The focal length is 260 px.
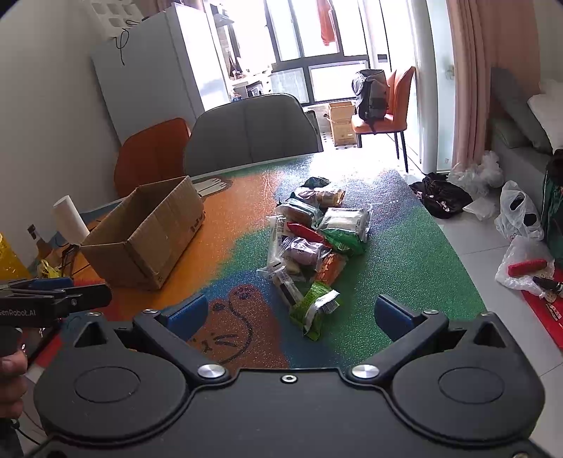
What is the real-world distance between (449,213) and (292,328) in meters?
1.560

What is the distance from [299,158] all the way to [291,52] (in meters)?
2.810

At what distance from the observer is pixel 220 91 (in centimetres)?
123.6

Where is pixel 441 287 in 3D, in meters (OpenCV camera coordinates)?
(0.185, 0.063, 0.278)

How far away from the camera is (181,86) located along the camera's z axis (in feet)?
3.156

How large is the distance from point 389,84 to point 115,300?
2.169m

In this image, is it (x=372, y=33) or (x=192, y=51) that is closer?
(x=192, y=51)

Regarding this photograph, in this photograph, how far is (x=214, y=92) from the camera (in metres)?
1.147

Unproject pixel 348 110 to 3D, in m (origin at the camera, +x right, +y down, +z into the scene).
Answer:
(0.595, -1.243, 2.400)

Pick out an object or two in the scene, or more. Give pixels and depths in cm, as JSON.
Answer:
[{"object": "green packet", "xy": [315, 312], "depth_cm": 27.0}]

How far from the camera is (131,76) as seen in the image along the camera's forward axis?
0.904 metres

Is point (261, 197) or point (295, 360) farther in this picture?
point (261, 197)

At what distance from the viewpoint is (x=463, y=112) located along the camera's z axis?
136.4 centimetres

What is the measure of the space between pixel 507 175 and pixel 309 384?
193.2cm

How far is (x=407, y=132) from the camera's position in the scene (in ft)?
6.753

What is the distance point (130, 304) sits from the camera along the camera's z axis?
36.1 cm

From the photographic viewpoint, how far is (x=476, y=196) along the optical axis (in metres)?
1.507

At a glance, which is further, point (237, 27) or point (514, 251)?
point (237, 27)
